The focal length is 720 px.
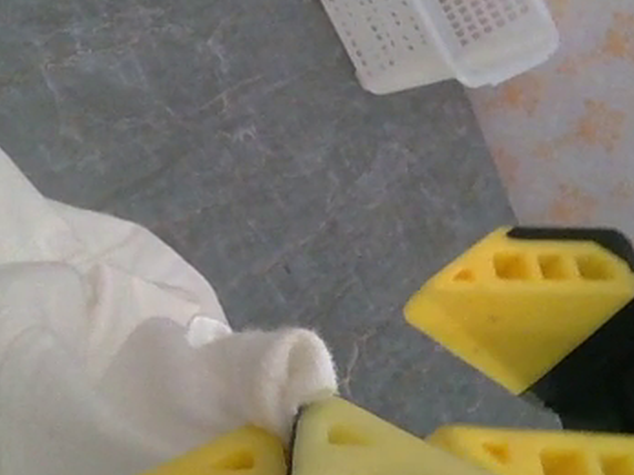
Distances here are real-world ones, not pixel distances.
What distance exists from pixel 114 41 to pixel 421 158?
32.4 cm

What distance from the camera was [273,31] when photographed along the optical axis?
57.7cm

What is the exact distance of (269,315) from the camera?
0.483 metres

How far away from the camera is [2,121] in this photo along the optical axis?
385 millimetres

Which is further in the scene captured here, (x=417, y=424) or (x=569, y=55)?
(x=569, y=55)

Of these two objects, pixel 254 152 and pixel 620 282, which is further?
pixel 254 152

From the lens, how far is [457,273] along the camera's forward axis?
207mm

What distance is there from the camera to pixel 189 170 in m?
0.470

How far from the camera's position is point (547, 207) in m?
0.813

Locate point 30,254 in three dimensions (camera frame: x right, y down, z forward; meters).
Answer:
(-0.129, 0.008, 0.319)

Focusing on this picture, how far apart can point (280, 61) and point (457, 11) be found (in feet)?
0.928

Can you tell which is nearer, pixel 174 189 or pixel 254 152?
pixel 174 189

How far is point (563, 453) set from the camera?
0.557 feet

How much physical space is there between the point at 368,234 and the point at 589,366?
35.9cm

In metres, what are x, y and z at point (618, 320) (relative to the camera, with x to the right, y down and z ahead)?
(0.087, 0.024, 0.214)

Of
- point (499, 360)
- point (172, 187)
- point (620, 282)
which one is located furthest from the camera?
point (172, 187)

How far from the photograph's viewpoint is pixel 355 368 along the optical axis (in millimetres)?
525

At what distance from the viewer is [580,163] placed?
2.567ft

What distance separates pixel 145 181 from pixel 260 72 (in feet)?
0.516

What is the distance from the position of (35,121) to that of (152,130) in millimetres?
80

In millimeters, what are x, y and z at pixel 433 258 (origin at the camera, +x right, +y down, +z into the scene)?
(102, 17, 640)

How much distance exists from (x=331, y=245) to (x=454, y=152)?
234 mm

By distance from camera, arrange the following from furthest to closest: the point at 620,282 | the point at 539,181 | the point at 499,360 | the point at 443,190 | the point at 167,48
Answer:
1. the point at 539,181
2. the point at 443,190
3. the point at 167,48
4. the point at 499,360
5. the point at 620,282
